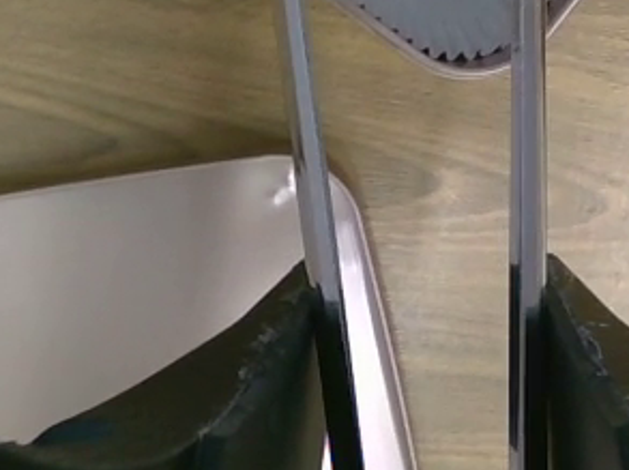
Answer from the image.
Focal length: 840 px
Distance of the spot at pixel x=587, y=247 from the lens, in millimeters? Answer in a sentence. The z-distance from the camera to the spot at pixel x=587, y=247 is 249 millimeters.
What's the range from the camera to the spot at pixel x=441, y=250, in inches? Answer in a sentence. The spot at pixel x=441, y=250 is at a depth of 9.9 inches.
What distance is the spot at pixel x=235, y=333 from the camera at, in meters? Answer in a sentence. The spot at pixel x=235, y=333 is at a depth of 0.111 meters.
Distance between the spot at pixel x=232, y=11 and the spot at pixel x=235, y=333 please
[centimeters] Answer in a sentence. The 3D distance between the spot at pixel x=232, y=11 and the spot at pixel x=235, y=333 comes to 14.2 centimeters.
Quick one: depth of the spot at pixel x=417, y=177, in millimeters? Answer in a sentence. Along the camera's viewing axis, the spot at pixel x=417, y=177 is 245 millimeters out.
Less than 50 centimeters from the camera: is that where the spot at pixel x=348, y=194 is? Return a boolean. true
